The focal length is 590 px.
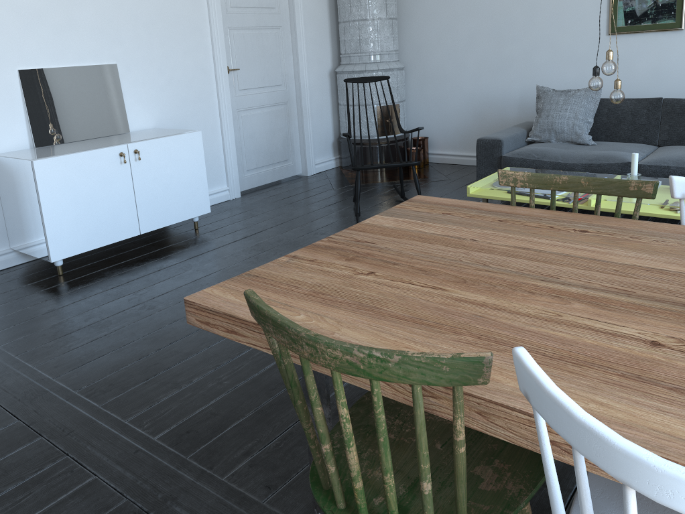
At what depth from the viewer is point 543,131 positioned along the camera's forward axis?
4714 millimetres

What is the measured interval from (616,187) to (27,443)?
6.82 feet

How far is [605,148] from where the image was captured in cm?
438

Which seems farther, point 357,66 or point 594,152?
point 357,66

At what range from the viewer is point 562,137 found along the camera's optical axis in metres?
4.64

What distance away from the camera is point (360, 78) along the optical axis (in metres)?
4.78

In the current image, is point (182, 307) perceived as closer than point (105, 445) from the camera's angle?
No

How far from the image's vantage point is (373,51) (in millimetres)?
5649

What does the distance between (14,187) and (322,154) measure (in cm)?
320

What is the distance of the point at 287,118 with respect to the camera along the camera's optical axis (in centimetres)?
572

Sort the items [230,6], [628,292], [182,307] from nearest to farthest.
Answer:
[628,292] → [182,307] → [230,6]

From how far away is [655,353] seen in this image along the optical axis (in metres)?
1.00

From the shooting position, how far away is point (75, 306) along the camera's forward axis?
318cm

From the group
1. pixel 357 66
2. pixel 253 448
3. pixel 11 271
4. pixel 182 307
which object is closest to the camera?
pixel 253 448

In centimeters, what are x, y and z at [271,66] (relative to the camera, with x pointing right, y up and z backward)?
(-67, 180, -542)

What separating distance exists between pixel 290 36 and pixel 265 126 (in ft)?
3.09

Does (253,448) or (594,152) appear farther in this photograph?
(594,152)

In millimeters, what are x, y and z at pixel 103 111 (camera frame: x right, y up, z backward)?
(-1703, 1033, -4113)

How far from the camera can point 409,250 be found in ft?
5.09

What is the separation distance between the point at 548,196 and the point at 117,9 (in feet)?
10.6

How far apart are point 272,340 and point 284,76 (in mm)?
4920

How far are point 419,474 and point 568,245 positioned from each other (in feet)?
2.63

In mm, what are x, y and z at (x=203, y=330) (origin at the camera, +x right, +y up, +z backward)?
(-649, -339, -2814)
